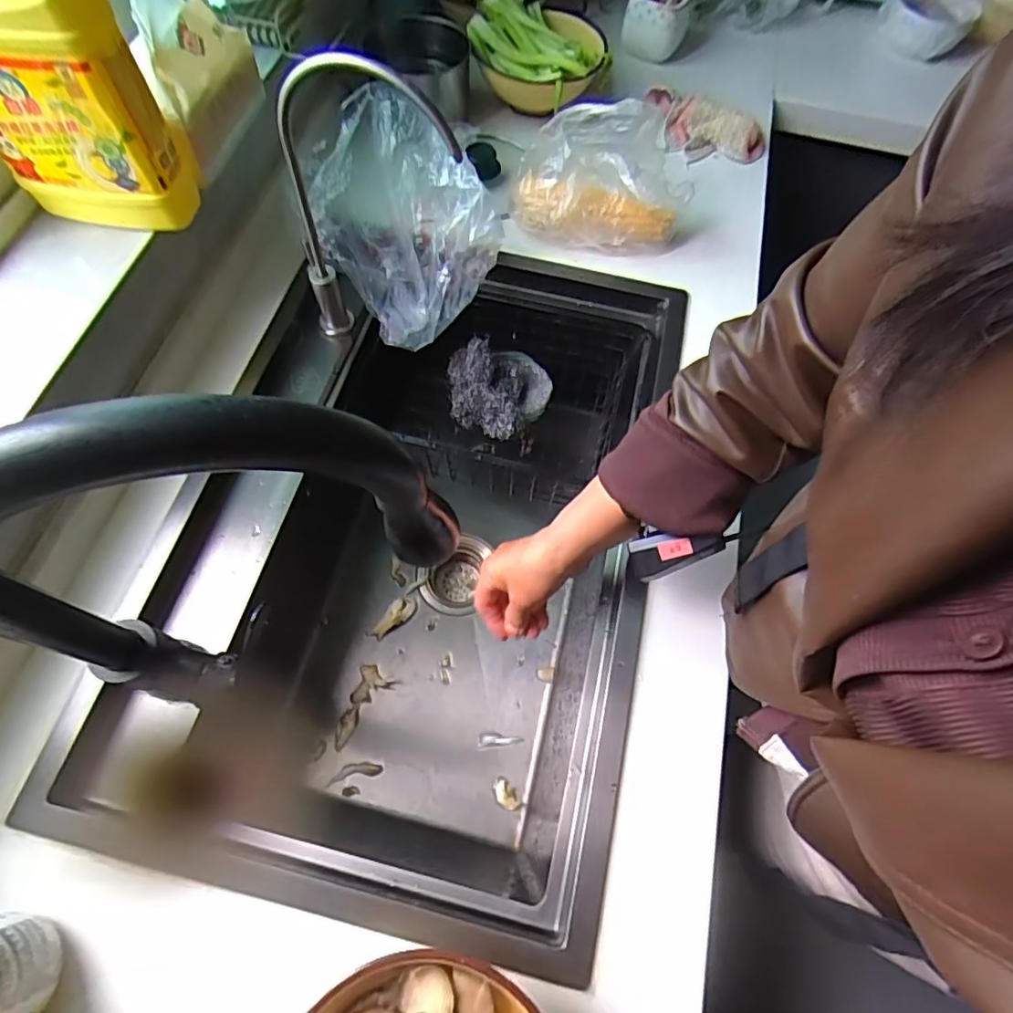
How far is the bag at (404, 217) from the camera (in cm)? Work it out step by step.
Endpoints: (342, 104), (476, 295)
Physical size ≈ 26.9 cm
Size in the image = √((476 − 342)² + (295 − 104)²) = 233 px
Focal length ≈ 570 px
Distance = focal length × physical size / size in the image = 570 × 26.9 / 233 = 65.8 cm
